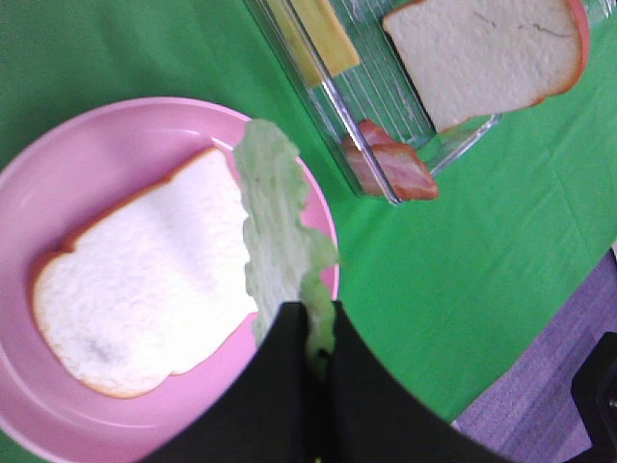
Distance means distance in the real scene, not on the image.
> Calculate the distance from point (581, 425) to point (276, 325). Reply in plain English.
The distance is about 1.930 m.
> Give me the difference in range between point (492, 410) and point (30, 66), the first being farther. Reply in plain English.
Around 1.142 m deeper.
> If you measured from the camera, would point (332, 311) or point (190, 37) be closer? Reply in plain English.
Point (332, 311) is the nearer one.
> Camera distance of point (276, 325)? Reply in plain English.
Approximately 0.102 m.
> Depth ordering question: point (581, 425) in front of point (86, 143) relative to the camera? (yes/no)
no
